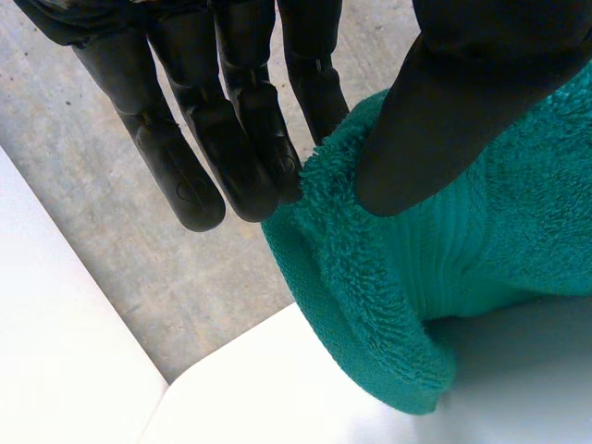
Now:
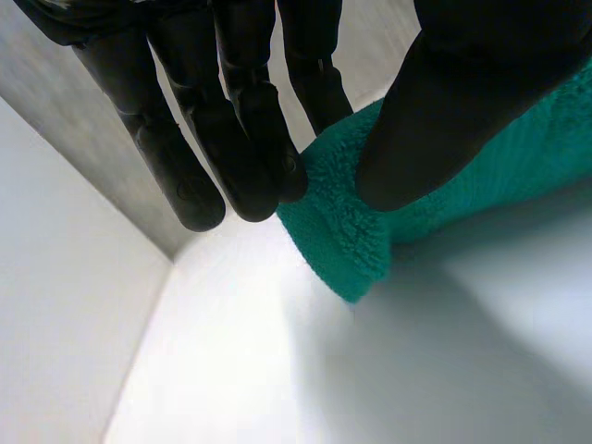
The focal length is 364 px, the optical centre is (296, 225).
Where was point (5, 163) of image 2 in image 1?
[19, 270]
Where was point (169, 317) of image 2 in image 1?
out of view
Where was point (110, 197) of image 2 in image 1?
[118, 307]
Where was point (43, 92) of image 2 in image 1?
[78, 199]
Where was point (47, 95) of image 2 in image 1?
[81, 203]
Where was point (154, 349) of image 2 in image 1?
out of view
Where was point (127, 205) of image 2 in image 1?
[133, 318]
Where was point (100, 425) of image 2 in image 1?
out of view
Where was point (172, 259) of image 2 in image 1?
[169, 383]
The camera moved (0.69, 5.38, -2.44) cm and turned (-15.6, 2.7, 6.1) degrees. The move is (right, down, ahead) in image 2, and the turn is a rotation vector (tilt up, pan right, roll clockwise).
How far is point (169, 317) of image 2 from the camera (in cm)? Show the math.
Same point in image 1: out of view, so can't triangulate
Depth by eye ≈ 45.4 cm
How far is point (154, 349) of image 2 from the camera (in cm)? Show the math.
Same point in image 1: out of view, so can't triangulate
Depth by eye ≈ 41.2 cm
